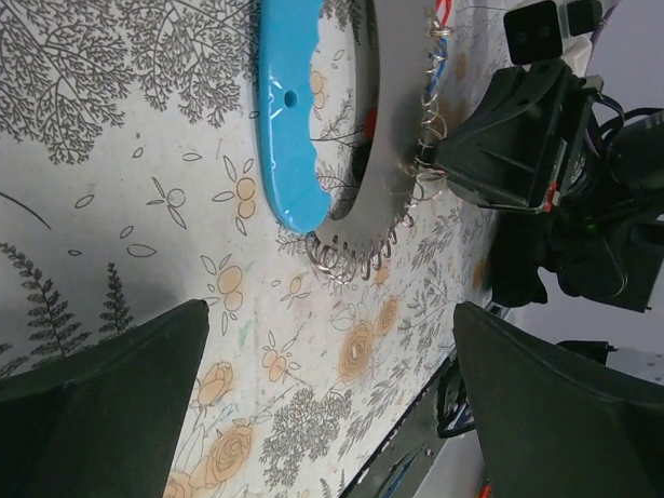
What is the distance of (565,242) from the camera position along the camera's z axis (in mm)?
350

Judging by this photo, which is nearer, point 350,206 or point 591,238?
point 350,206

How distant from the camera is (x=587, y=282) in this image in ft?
1.13

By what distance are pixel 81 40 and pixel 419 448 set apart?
0.42m

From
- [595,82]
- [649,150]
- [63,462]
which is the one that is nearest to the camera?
[63,462]

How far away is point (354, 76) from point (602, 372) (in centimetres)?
17.4

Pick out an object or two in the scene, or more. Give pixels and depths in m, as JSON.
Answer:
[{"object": "light-blue strap", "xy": [284, 120], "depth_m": 0.168}, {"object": "grey curved tag", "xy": [392, 88], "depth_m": 0.229}]

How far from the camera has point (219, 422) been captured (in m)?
0.18

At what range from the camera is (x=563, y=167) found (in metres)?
0.27

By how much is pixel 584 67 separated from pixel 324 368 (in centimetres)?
28.2

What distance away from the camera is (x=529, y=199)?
273 millimetres

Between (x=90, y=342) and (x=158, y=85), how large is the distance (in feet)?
0.27

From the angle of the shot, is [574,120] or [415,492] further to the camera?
[415,492]

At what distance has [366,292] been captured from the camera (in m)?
0.27

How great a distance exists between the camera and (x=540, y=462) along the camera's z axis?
8.5 cm

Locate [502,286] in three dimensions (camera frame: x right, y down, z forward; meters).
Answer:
(0.209, 0.046, 0.509)

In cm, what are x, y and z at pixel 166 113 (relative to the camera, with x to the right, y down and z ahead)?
(-5.2, -4.2, 13.3)

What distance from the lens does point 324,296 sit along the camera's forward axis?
0.740 feet
